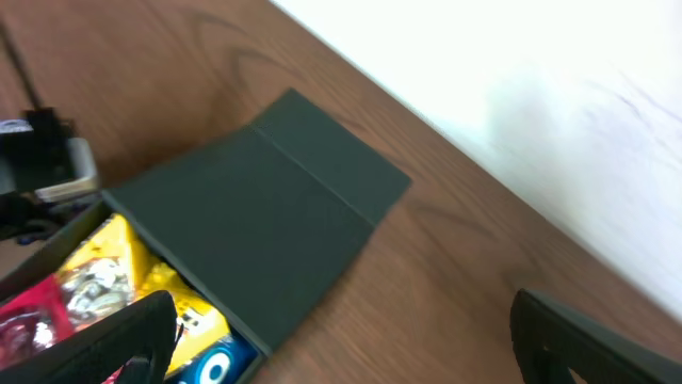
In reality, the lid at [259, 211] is 20.1 cm wide.
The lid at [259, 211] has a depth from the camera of 35.3 cm.
